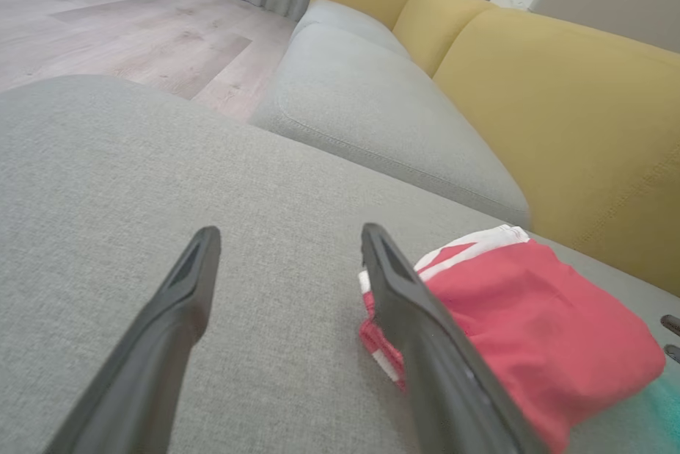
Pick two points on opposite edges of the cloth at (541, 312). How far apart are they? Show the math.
Actual size ~ 15.9 cm
Edges: (480, 231), (611, 405)
Size in pixels = sqrt((611 - 480)**2 + (405 - 231)**2) = 218 px
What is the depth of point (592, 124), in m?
0.67
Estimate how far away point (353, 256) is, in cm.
28.5
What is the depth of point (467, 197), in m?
0.63
